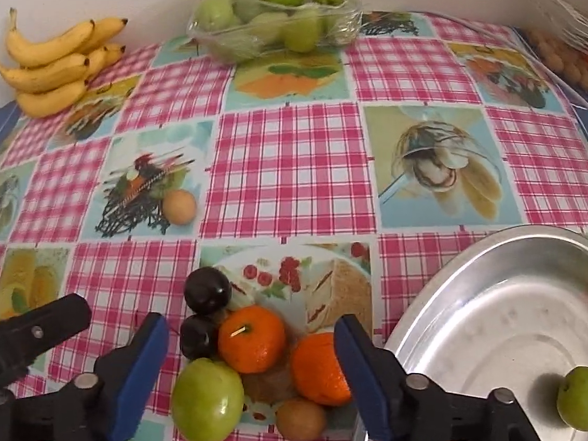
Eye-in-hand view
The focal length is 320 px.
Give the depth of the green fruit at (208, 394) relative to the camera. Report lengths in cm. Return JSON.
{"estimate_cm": 14.6}

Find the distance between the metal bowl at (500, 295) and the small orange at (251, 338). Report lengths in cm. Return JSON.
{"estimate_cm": 15.7}

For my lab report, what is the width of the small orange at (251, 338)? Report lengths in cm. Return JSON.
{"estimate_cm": 3.6}

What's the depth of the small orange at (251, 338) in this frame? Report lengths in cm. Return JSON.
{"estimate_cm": 15.9}

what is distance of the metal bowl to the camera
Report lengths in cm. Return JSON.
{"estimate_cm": 15.1}

